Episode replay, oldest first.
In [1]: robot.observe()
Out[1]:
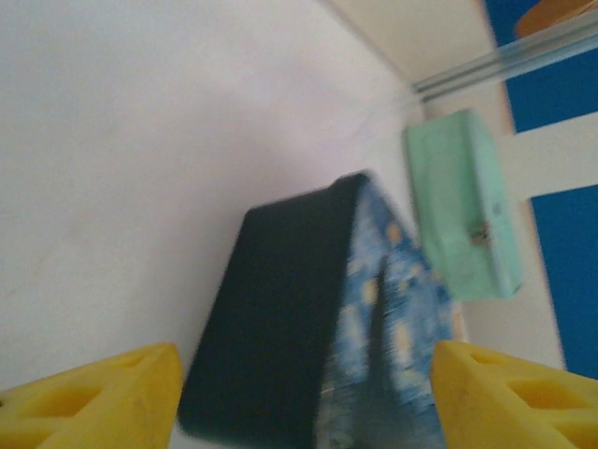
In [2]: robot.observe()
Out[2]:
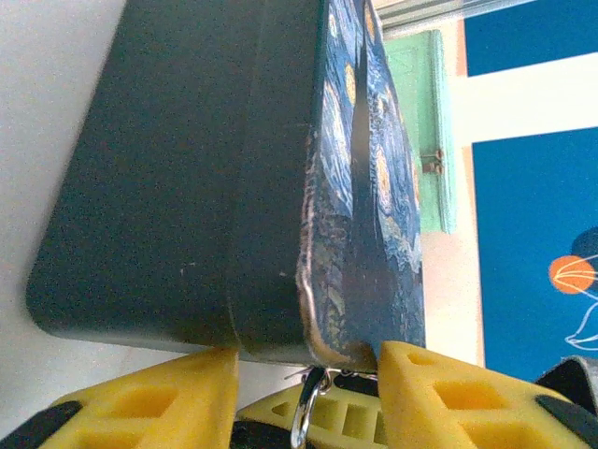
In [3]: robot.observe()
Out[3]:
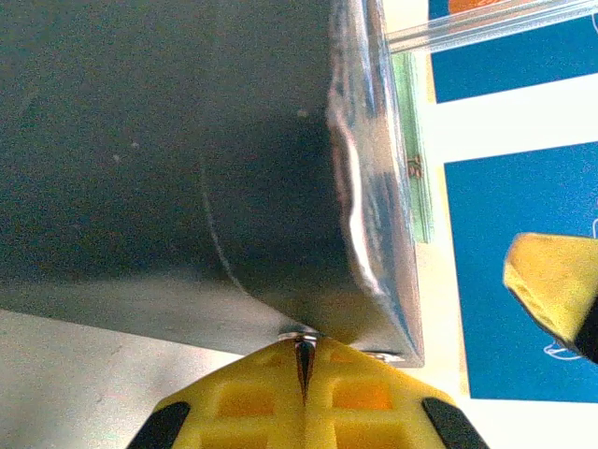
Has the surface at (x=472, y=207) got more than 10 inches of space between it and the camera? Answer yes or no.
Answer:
Yes.
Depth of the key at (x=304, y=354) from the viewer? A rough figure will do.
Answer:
About 3 inches.
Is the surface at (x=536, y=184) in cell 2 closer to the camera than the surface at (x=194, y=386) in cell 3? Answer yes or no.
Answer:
No.
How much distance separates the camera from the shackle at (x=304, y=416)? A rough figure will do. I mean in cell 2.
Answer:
About 5 inches.
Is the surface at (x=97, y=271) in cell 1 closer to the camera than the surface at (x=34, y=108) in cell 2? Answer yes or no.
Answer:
No.
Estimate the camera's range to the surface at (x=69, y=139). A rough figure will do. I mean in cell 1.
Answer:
About 6 inches.
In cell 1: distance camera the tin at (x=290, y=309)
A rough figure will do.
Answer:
About 6 inches.
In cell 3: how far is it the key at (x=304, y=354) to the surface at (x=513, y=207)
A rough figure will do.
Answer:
About 26 inches.
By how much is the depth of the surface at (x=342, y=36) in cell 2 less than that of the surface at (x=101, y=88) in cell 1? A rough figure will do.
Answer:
2 inches.
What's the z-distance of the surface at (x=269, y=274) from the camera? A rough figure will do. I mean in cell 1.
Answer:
About 7 inches.
